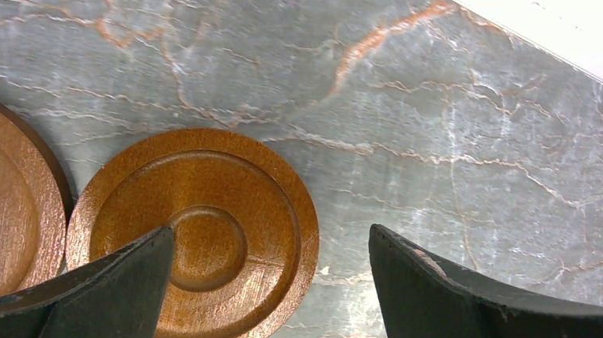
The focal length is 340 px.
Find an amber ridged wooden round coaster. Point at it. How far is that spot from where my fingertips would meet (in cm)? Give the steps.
Where the fingertips would meet: at (268, 231), depth ≈ 14.9 cm
Amber ridged wooden round coaster: at (199, 180), depth ≈ 14.9 cm
Ahead = object depth - fingertip depth = 14.9 - 14.9 = 0.0 cm
Right of the fingertips ≈ -3.0 cm
Down from the fingertips ≈ -2.2 cm
Total distance = sqrt(ahead^2 + right^2 + down^2) = sqrt(0.0^2 + (-3.0)^2 + (-2.2)^2) = 3.7 cm
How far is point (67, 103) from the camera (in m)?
0.14
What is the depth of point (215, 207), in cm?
15.3
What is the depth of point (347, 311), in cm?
19.0
